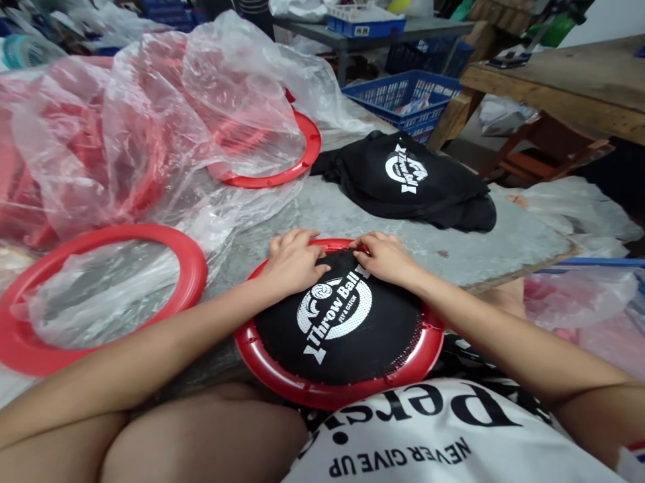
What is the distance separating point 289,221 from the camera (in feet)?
1.441

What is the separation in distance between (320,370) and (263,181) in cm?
50.3

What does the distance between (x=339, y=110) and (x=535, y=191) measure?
0.912 m

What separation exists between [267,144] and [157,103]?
222 mm

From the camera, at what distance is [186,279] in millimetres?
338

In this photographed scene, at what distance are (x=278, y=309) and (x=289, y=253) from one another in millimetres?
110

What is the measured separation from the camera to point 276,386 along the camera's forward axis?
0.255 meters

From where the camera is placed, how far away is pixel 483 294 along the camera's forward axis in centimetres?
49.3

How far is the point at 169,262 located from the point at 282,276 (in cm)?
24.1

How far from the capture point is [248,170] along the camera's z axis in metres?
0.513

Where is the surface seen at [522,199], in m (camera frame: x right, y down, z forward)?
(0.631, -0.174, 0.672)

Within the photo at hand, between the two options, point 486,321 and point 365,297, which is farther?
point 365,297

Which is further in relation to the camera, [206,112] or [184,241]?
[206,112]

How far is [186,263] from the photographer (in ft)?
1.163

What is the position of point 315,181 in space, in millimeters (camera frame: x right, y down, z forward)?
(-18, -192, 513)

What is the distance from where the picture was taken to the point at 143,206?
0.387 meters

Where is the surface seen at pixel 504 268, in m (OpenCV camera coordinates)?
(0.309, 0.062, 0.362)

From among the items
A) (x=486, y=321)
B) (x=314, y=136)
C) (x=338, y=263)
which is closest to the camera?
(x=486, y=321)

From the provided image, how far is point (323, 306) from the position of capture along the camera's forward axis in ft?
1.008

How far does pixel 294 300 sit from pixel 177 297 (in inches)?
7.05

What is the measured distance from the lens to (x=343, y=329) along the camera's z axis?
0.943ft

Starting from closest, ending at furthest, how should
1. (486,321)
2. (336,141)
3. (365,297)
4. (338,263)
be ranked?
(486,321) < (365,297) < (338,263) < (336,141)

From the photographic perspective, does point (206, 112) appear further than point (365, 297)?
Yes
